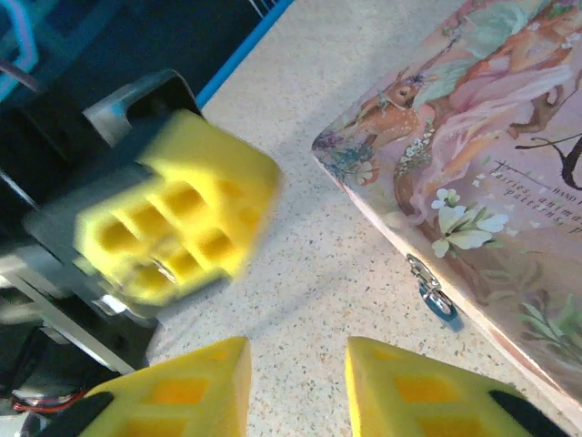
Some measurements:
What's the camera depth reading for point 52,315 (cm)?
roughly 12 centimeters

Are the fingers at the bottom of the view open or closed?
The gripper is open, with a gap between its fingers.

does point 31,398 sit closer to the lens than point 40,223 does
no

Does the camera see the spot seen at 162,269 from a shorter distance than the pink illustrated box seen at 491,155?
yes

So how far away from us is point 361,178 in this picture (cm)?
roughly 20 centimeters

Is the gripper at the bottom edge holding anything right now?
No, there is nothing between its two yellow fingers.

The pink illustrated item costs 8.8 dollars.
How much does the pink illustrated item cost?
8.8 dollars

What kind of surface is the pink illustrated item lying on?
A pale, speckled surface

